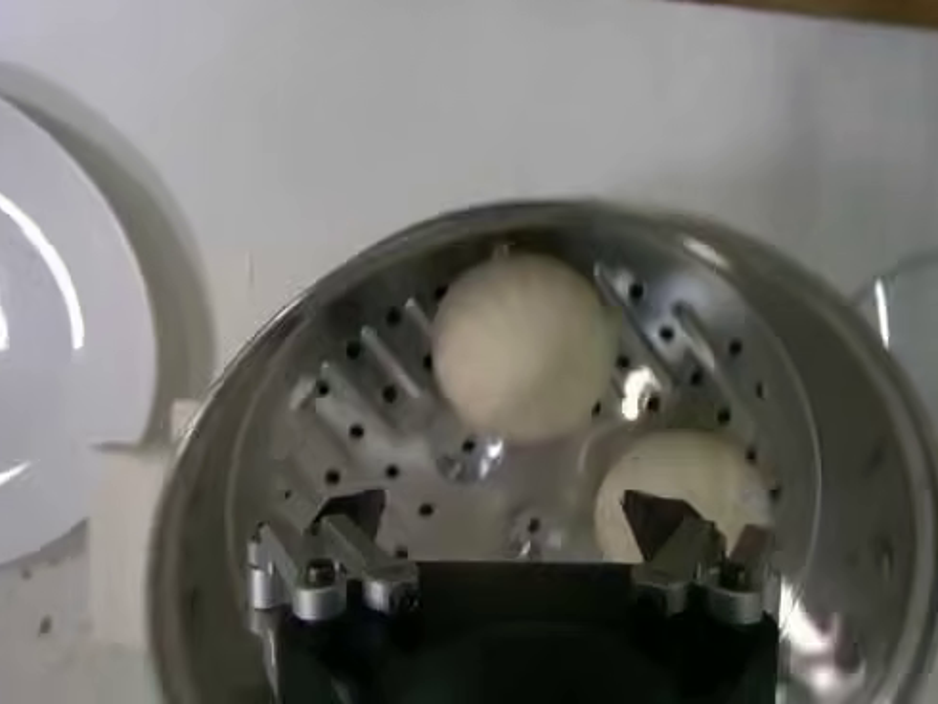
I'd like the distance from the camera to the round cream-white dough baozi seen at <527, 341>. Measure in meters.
0.236
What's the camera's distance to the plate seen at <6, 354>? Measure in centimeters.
40.7
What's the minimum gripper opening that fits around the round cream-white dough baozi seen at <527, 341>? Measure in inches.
2.8
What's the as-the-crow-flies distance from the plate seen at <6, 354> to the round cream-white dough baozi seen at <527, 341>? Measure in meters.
0.366
